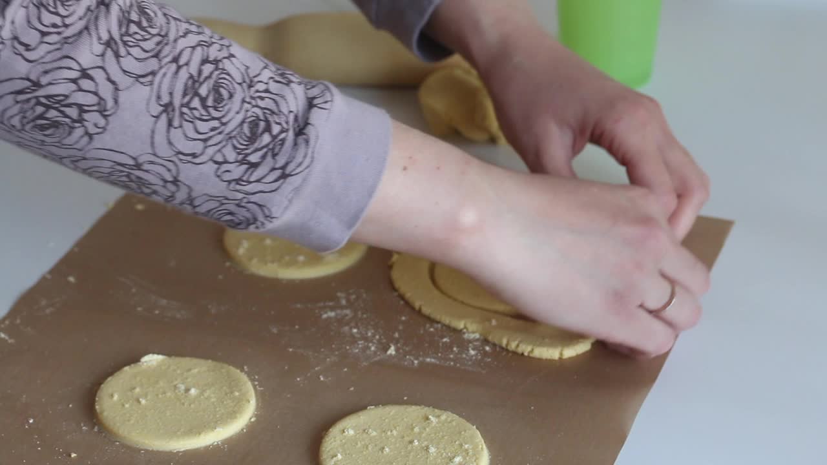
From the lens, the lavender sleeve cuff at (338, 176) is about 705 mm away.
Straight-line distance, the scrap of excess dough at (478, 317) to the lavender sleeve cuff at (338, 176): 174 mm.
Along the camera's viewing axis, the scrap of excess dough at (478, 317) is 841 mm out.
